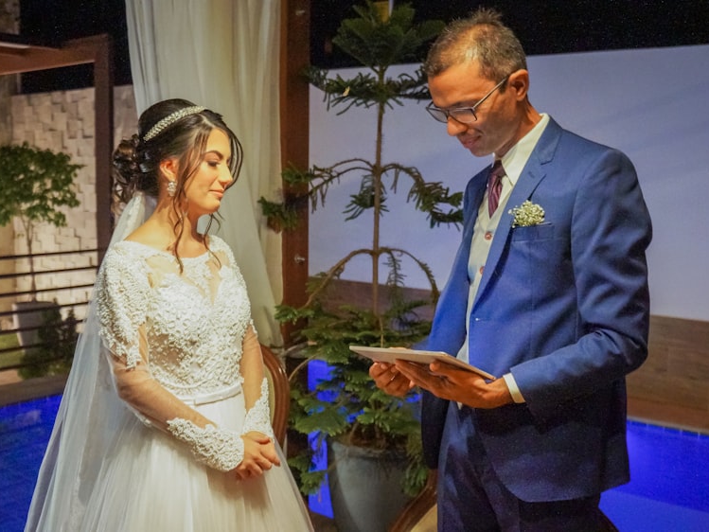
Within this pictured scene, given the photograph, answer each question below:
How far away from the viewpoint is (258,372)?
80.7 inches

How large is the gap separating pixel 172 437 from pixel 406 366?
658 millimetres

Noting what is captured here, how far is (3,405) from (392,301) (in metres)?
2.39

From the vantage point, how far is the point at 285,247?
3.00 metres

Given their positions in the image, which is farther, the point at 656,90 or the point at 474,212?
the point at 656,90

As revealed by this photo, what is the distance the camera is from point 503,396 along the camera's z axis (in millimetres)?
1513

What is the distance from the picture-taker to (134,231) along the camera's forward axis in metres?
1.87

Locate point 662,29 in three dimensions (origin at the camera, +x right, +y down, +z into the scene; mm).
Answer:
(1692, -1300, 4049)

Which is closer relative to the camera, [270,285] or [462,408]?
[462,408]

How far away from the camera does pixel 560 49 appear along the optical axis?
429cm

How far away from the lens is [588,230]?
1.46 m

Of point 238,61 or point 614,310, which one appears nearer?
point 614,310

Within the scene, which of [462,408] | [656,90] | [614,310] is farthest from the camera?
[656,90]

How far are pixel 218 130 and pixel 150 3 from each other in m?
0.90

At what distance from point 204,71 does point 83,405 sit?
49.9 inches

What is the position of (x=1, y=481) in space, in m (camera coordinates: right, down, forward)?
(-1.64, 1.00, 3.34)

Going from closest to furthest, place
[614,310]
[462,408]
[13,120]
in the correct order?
[614,310] → [462,408] → [13,120]

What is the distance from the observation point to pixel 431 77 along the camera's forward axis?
1667mm

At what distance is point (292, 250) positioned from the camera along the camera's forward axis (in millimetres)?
3038

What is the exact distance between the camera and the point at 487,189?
1.76 m

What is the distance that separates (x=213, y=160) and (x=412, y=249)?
336 cm

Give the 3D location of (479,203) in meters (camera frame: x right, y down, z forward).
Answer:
(0.31, -0.16, 1.80)

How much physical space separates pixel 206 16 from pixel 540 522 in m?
1.99
